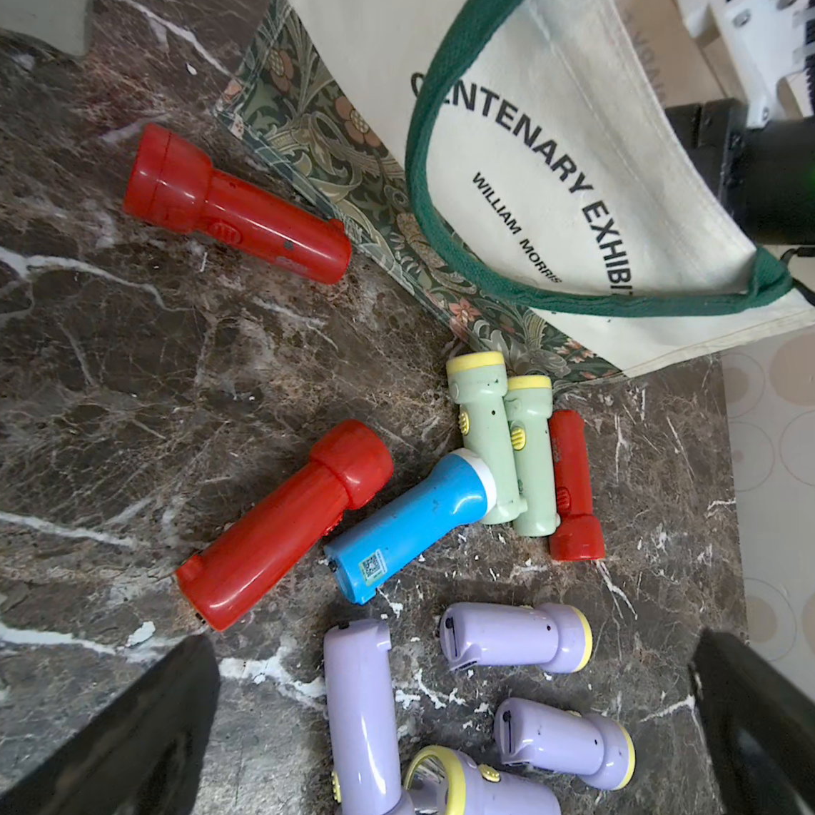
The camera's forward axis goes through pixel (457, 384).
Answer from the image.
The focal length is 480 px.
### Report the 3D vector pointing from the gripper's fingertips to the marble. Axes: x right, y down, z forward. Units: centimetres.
-19.2, -5.5, 13.4

